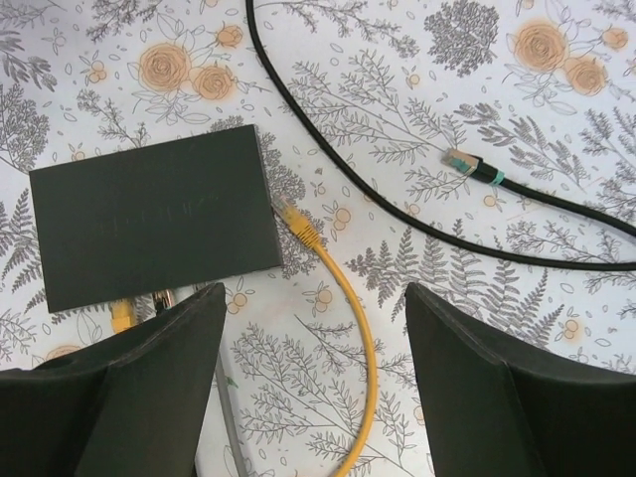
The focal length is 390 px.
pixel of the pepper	pepper not visible
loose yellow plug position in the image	[296, 221]
